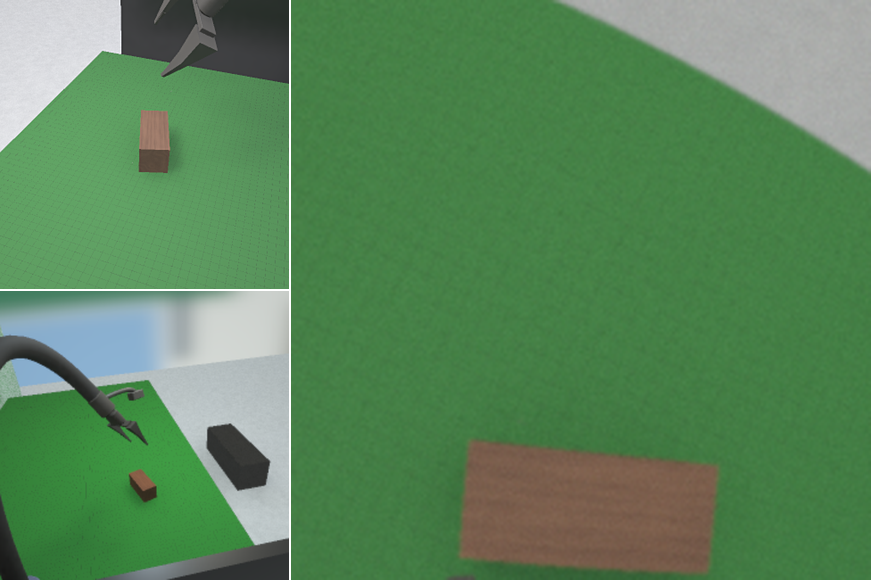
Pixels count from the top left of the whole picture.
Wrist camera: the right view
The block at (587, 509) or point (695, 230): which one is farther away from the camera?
point (695, 230)

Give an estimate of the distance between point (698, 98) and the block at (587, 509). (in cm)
roughly 24.1 cm

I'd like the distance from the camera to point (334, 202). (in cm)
roughly 32.5 cm

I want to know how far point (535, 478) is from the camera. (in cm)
roughly 26.0 cm

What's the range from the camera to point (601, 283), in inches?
roughly 13.2 in

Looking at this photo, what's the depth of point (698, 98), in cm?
roughly 36.7 cm

